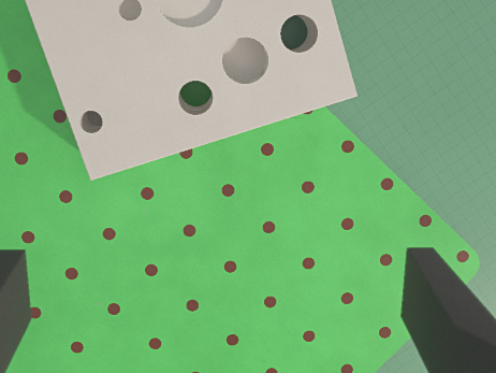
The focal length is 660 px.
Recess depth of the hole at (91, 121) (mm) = 26 millimetres
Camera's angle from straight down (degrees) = 15 deg
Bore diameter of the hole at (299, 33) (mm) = 21 millimetres
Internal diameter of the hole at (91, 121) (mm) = 13 millimetres
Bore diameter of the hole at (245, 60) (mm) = 26 millimetres
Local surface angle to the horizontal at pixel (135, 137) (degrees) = 0 deg
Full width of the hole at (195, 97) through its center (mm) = 19 millimetres
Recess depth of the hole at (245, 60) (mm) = 14 millimetres
